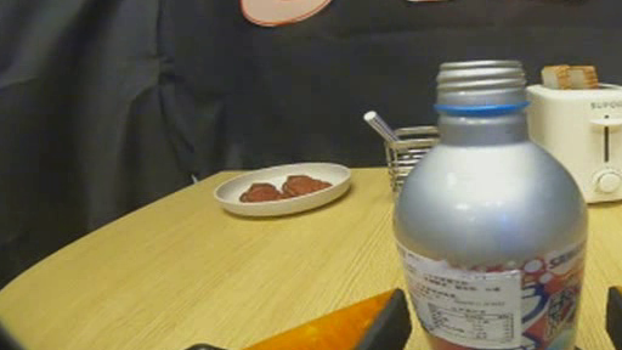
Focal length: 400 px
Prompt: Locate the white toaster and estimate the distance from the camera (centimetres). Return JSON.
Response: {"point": [595, 137], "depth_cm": 31}

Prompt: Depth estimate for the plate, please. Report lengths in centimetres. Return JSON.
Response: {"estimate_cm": 59}

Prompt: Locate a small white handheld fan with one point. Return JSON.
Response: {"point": null}

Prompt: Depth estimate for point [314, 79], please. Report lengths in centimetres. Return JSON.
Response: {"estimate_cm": 85}

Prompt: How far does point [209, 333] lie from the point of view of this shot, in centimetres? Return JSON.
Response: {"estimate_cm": 28}

